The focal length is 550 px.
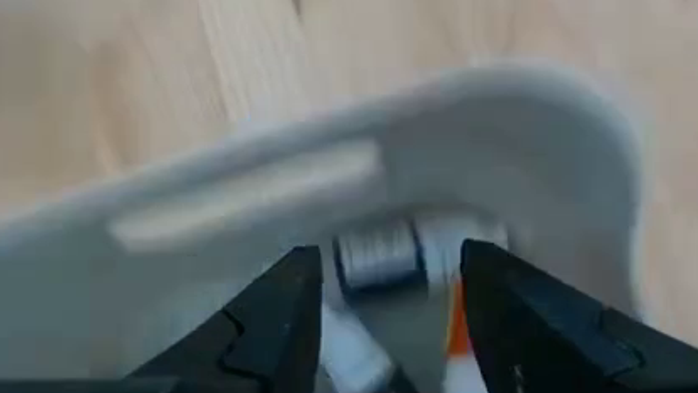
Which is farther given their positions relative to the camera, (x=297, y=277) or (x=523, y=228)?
(x=523, y=228)

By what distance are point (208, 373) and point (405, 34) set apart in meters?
0.14

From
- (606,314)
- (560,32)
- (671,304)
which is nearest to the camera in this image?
(606,314)

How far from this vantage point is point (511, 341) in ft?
0.28

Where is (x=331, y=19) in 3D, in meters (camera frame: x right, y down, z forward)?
(-0.006, -0.059, 0.179)

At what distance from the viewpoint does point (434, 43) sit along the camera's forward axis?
0.17 m

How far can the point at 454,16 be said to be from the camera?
17.6 centimetres

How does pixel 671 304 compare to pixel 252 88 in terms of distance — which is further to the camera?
pixel 252 88

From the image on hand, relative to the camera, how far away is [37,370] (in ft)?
0.52

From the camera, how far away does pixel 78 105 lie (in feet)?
0.59

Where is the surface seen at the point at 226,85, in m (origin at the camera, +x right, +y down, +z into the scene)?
(-0.040, -0.037, 0.177)

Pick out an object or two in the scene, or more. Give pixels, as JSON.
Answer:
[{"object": "bottle", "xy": [378, 257]}]

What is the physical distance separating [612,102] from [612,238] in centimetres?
4.2

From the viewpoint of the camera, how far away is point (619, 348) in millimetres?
66

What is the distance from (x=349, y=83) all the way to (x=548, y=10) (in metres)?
0.07

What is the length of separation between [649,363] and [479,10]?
0.14 m

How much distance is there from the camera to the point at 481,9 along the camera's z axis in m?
0.17

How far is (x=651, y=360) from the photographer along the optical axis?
0.206 feet
